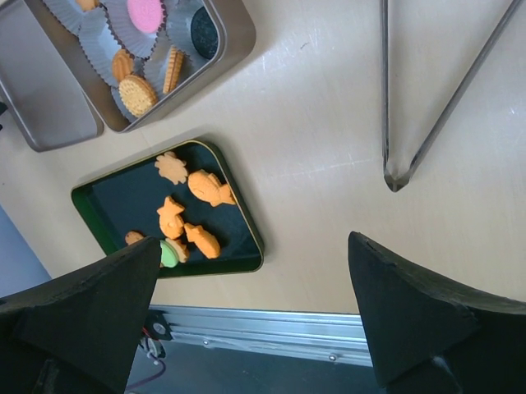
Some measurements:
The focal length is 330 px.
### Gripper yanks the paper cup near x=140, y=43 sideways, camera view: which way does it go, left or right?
right

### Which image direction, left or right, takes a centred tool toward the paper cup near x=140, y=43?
left

